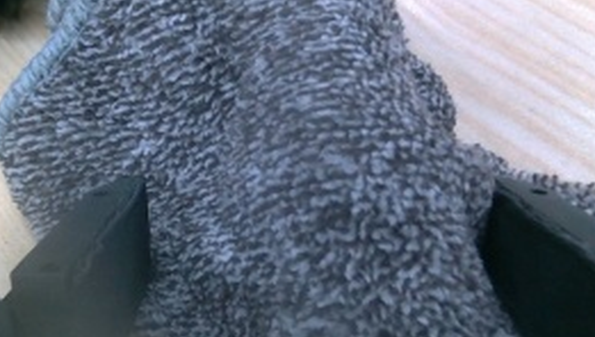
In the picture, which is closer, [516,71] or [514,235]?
[514,235]

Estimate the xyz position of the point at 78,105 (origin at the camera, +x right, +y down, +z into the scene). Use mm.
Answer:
(-40, -11, 88)

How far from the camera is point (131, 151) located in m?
0.088

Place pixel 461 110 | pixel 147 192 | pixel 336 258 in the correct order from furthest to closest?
pixel 461 110, pixel 147 192, pixel 336 258

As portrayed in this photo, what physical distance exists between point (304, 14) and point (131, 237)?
0.147ft

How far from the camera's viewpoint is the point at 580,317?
0.224ft

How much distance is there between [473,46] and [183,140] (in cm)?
9.6

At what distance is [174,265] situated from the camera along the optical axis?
0.084 meters

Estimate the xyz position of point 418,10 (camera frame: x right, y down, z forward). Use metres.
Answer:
(0.035, -0.047, 0.150)

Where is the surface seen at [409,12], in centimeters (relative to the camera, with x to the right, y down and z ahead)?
(3.3, -4.6, 14.9)

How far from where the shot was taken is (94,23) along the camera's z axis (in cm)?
8.6

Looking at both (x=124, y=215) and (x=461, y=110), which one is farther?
(x=461, y=110)

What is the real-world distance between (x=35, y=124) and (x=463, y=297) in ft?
0.254

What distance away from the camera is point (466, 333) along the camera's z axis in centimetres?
6.1

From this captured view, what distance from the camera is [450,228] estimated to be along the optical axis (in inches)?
2.57

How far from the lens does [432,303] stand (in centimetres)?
6.1

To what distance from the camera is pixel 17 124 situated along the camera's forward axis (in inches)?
3.48

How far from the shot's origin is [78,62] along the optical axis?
87 mm

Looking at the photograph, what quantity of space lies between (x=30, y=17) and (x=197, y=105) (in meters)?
0.095

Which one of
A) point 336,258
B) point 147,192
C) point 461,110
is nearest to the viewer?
point 336,258

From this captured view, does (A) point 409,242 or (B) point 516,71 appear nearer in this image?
(A) point 409,242
